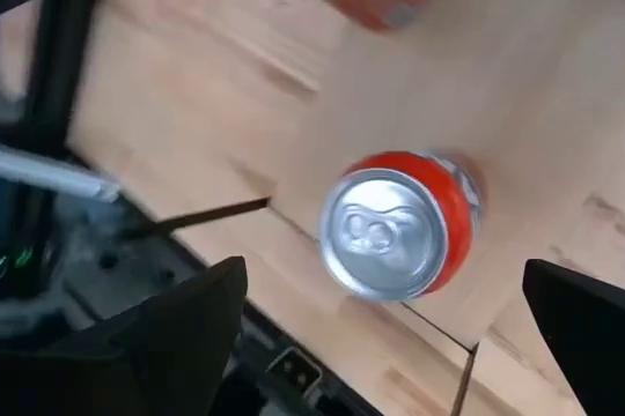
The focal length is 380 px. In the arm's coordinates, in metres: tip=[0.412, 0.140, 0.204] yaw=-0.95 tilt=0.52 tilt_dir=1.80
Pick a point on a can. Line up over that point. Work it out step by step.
Can: at (402, 206)
Spot straight below the gripper: (443, 234)
Offset right in the image ≈ -0.017 m
Offset up in the image ≈ 0.010 m
Image right, in the arm's axes = (cos(yaw), sin(yaw)) = (cos(-0.95), sin(-0.95)) = (0.582, -0.813)
Image up, in the arm's axes = (-sin(yaw), cos(yaw)) = (0.813, 0.582)
Move = offset right × image right + offset up × image up = -0.017 × (0.582, -0.813) + 0.010 × (0.813, 0.582) = (-0.002, 0.020) m
Goal = tip + move = (0.412, 0.140) + (-0.002, 0.020) = (0.410, 0.160) m
Distance to move = √((-0.002)² + 0.020²) = 0.02010 m
Lined up before the move (within 0.02 m)? 0.02010 ≥ 0.02, so no
